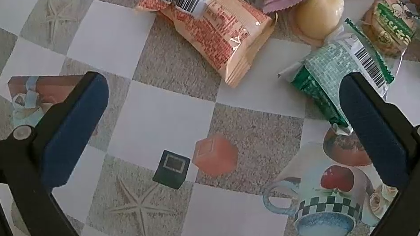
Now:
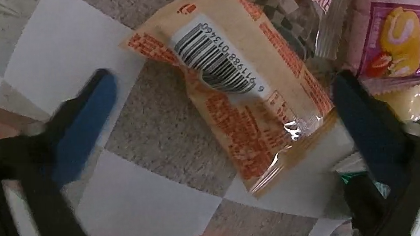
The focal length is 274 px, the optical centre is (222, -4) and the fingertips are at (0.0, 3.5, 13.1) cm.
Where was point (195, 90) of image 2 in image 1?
[177, 21]
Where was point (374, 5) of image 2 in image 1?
out of view
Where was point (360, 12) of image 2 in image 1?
out of view
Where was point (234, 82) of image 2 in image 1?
out of view
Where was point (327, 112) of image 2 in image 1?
[264, 21]
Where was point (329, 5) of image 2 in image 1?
out of view
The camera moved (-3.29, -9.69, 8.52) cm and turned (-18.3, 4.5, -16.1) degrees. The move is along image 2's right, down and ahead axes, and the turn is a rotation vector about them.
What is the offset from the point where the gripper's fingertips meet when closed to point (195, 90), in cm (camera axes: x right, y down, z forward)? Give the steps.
Same point in image 1: (177, 21)
Lens distortion: small
Corrected for the turn = (177, 21) rotated by (18.3, -4.5, 16.1) degrees = (160, -84)
Parallax in y = -84 - 90 = -174 px
Pixels from centre = -84 - (-4) = -80 px
Depth = (focal length × move down - pixels from centre × move ahead) / parallax = (274 × (-9.69) - (-80) × 8.52) / (-174) = (-2655.06 - (-681.6)) / (-174) = -1973.46 / (-174) = 11.3 cm
Right of the camera ≈ -1.2 cm
Down from the camera ≈ 4.1 cm
Offset = (right, down, depth) - fingertips = (-1.2, 4.1, 11.3) - (0.0, 3.5, 13.1) = (-1.2, 0.6, -1.8) cm
Between the fingers? yes
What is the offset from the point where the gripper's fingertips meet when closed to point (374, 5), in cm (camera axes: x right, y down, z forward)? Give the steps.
Same point in image 1: out of view, so can't triangulate
Depth ≈ 11.1 cm
Right of the camera ≈ 7.0 cm
Down from the camera ≈ 0.4 cm
Offset = (right, down, depth) - fingertips = (7.0, 0.4, 11.1) - (0.0, 3.5, 13.1) = (7.0, -3.1, -2.0) cm
Between the fingers? no
